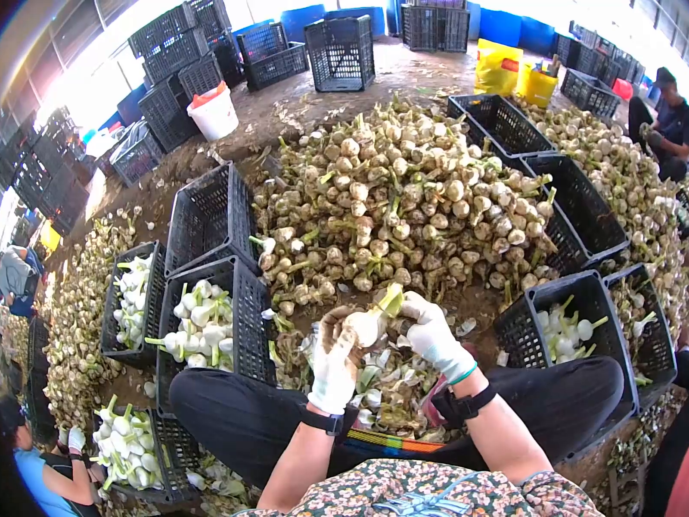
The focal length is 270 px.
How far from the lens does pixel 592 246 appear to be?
0.67m

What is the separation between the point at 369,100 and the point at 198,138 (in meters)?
1.03

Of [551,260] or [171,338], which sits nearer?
[171,338]

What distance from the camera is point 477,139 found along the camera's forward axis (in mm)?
892

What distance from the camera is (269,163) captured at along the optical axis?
3.530 ft

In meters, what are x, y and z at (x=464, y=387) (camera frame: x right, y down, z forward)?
(0.167, 0.182, 0.314)

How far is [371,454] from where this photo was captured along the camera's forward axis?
43.7 centimetres

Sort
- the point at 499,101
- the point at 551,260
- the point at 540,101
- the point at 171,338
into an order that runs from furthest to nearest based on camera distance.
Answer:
the point at 540,101 > the point at 499,101 > the point at 551,260 > the point at 171,338

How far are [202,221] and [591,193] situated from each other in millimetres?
1651

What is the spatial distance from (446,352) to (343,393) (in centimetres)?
16.3

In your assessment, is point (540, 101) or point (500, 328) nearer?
point (500, 328)

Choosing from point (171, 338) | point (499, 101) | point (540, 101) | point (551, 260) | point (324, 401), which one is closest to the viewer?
point (324, 401)

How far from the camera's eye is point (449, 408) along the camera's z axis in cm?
33.3

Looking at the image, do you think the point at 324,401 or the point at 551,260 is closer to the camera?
the point at 324,401

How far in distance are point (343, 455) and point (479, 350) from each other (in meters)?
0.46

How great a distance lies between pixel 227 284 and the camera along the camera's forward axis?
77.7cm

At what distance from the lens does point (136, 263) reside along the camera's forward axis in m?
0.83

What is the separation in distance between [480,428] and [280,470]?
0.29m

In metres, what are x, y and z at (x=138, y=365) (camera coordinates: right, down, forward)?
(-0.862, 0.416, 0.772)

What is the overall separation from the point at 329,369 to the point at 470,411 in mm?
211

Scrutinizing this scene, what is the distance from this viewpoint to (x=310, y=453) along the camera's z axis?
0.30 metres

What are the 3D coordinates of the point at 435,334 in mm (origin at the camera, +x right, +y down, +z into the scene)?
(127, 107, 346)

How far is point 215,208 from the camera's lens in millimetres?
1082
